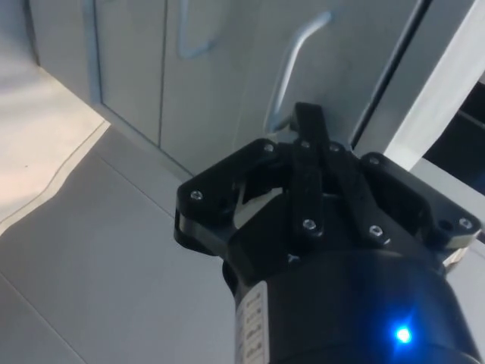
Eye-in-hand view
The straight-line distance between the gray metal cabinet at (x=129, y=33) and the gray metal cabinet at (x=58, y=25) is 8 centimetres.
